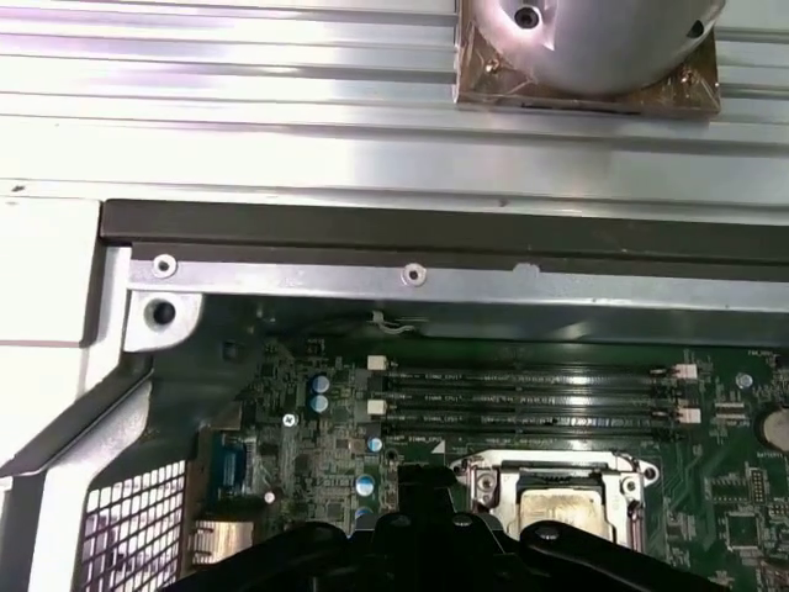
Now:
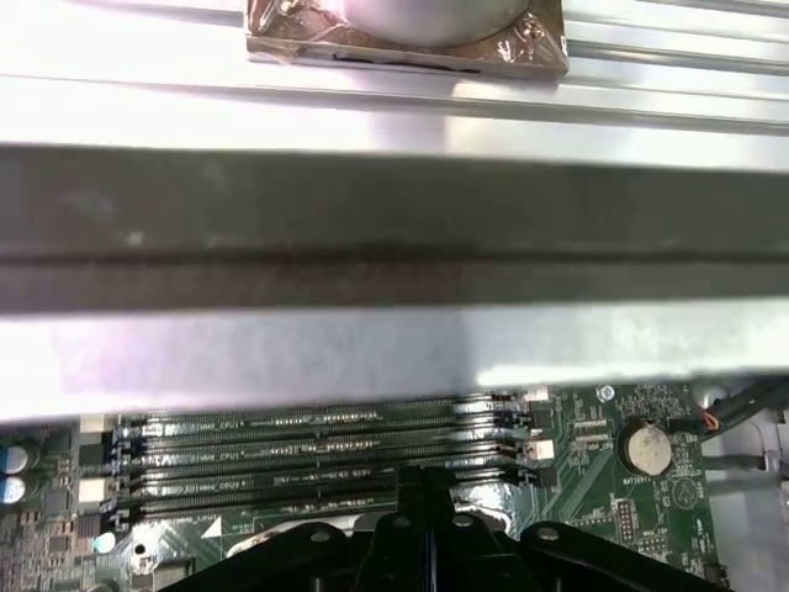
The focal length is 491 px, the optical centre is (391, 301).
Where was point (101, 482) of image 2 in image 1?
[382, 402]
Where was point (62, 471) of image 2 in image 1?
[343, 396]
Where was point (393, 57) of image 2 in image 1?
[569, 104]
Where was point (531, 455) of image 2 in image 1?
[681, 419]
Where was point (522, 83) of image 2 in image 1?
[677, 122]
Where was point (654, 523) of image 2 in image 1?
[784, 492]
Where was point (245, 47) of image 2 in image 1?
[456, 99]
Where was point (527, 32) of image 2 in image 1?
[684, 80]
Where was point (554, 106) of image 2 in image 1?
[704, 141]
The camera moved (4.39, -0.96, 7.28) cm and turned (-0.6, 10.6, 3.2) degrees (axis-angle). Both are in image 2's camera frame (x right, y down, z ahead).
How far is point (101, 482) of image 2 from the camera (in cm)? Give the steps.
Match in image 1: (382, 402)
Lens distortion: small
Corrected for the turn = (382, 402) rotated by (0.6, -10.6, -3.2) degrees = (296, 402)
Parallax in x = 296 - 101 = 195 px
Pixels from centre = 296 - 391 = -95 px
Depth = (focal length · move right - pixels from centre · move ahead) / parallax = (491 · 4.39 - (-95) · 7.28) / 195 = (2155.49 - (-691.6)) / 195 = 2847.09 / 195 = 14.6 cm
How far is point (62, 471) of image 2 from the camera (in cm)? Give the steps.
Match in image 1: (343, 396)
Lens distortion: small
Corrected for the turn = (343, 396) rotated by (0.6, -10.6, -3.2) degrees = (254, 399)
Parallax in x = 254 - 62 = 192 px
Pixels from centre = 254 - 391 = -137 px
Depth = (focal length · move right - pixels from centre · move ahead) / parallax = (491 · 4.39 - (-137) · 7.28) / 192 = (2155.49 - (-997.36)) / 192 = 3152.85 / 192 = 16.4 cm
